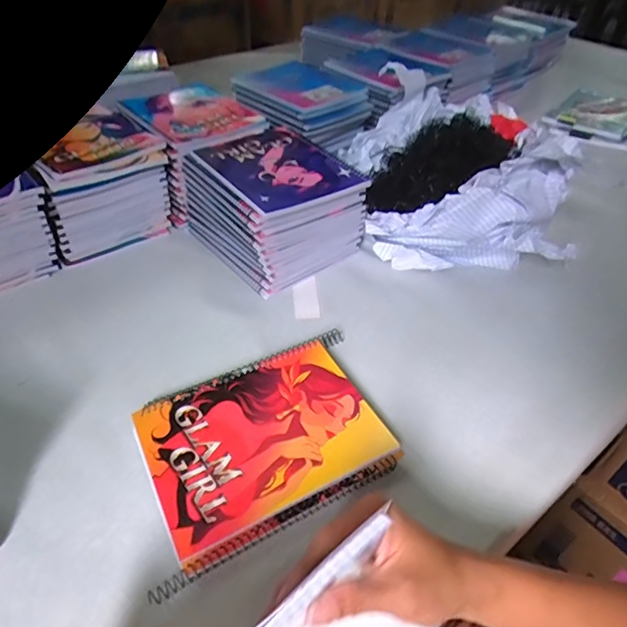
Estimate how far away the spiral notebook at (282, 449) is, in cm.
43.3
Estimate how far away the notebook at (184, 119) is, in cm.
72.3
